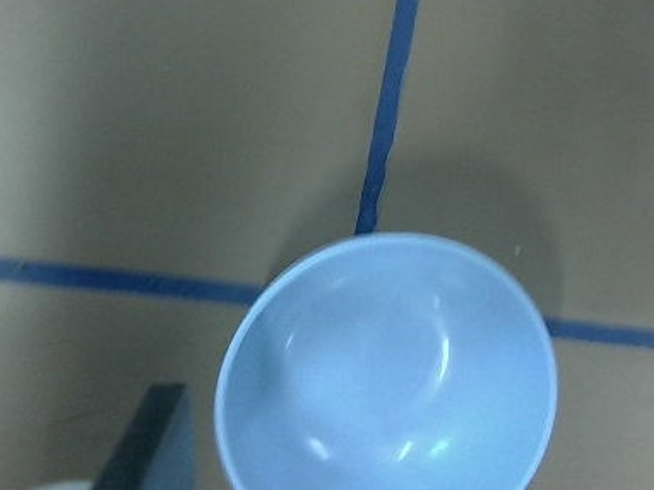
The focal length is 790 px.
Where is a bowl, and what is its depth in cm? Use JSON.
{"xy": [389, 382], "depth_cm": 35.4}
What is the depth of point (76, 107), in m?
0.322
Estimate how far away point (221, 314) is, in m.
0.346
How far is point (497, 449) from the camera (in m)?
0.333
